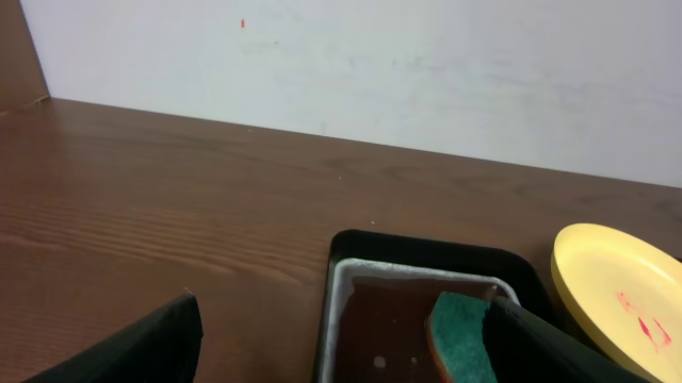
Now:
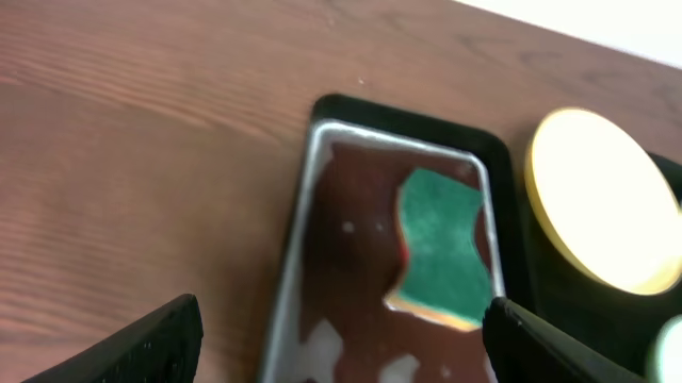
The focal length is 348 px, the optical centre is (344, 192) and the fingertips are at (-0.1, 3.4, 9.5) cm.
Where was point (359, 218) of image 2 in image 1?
[391, 352]
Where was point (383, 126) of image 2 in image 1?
[400, 257]
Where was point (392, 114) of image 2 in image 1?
[407, 244]
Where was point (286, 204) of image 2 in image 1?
[311, 343]
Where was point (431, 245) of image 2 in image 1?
[475, 371]
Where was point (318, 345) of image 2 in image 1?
out of view
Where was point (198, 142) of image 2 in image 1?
[222, 287]
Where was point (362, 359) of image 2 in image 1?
out of view
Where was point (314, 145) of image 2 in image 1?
[335, 281]
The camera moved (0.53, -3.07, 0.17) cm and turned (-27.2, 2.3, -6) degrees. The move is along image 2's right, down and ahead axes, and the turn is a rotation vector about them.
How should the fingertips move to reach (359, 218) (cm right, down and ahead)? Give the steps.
Same point in image 1: (391, 352)
Lens distortion: small
With the camera's turn undone = (391, 352) rotated by (27.2, -2.3, 6) degrees = (366, 180)
Parallax in y = 180 − 218 = -38 px
Pixels from centre = 180 − 192 = -12 px
Depth = (focal length × move down − pixels from centre × move ahead) / parallax = (348 × (-3.07) − (-12) × 0.17) / (-38) = (-1068.36 − (-2.04)) / (-38) = -1066.32 / (-38) = 28.1 cm
Right of the camera = (x − centre x) × depth / focal length = (359 − 344) × 28.1 / 348 = 1.2 cm
Down from the camera = (y − centre y) × depth / focal length = (218 − 192) × 28.1 / 348 = 2.1 cm
Offset = (right, down, depth) − fingertips = (1.2, 2.1, 28.1) − (-0.1, 3.4, 9.5) = (1.3, -1.3, 18.6) cm
Between the fingers? no
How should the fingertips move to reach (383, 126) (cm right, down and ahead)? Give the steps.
Same point in image 1: (400, 257)
Lens distortion: small
With the camera's turn undone = (400, 257) rotated by (27.2, -2.3, 6) degrees = (388, 94)
Parallax in y = 94 − 126 = -32 px
Pixels from centre = 94 − 192 = -98 px
Depth = (focal length × move down − pixels from centre × move ahead) / parallax = (348 × (-3.07) − (-98) × 0.17) / (-32) = (-1068.36 − (-16.66)) / (-32) = -1051.7 / (-32) = 32.9 cm
Right of the camera = (x − centre x) × depth / focal length = (383 − 344) × 32.9 / 348 = 3.7 cm
Down from the camera = (y − centre y) × depth / focal length = (126 − 192) × 32.9 / 348 = -6.2 cm
Offset = (right, down, depth) − fingertips = (3.7, -6.2, 32.9) − (-0.1, 3.4, 9.5) = (3.8, -9.6, 23.4) cm
Between the fingers? no
